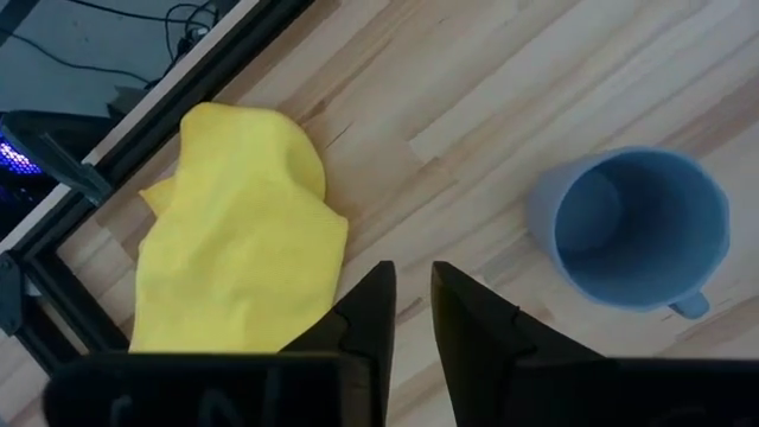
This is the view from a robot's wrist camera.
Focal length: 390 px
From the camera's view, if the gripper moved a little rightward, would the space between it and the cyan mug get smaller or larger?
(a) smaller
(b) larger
a
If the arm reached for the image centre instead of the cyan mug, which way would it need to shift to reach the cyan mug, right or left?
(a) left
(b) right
b
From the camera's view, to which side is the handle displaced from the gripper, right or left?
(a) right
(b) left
a
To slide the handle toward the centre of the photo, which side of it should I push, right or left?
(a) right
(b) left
a
